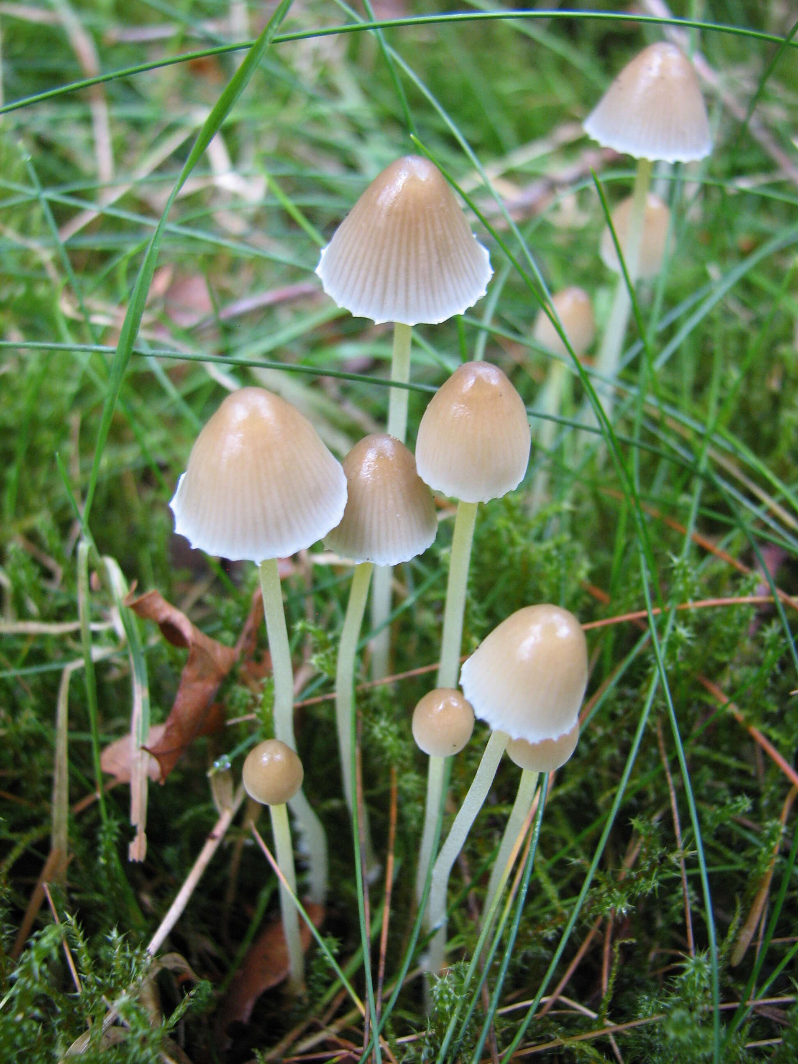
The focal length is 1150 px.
### Which one is more in the foreground, the mushroom stem at [285, 721] or the surface at [646, 118]?
The mushroom stem at [285, 721] is closer to the camera.

### Please tell me the depth of the dry brown leaf at [263, 967] as seen from the camera. (Unit: meters)
Estimated at 0.138 m.

### What depth does the camera see the mushroom at [401, 287] at, in meters?
I'd say 0.121 m.

### Let me know the depth of the surface at [436, 739]. (Unit: meters)
Approximately 0.119 m.

### Estimate depth: the slender mushroom stalk at [467, 473]. (Unit: meters)
That's 0.114 m.

### Compute the depth of the surface at [677, 74] in camera coordinates. (Unit: meters)
That's 0.152 m.

### what is distance of the surface at [397, 266] to the camera
(Unit: meters)
Somewhere near 0.121 m.

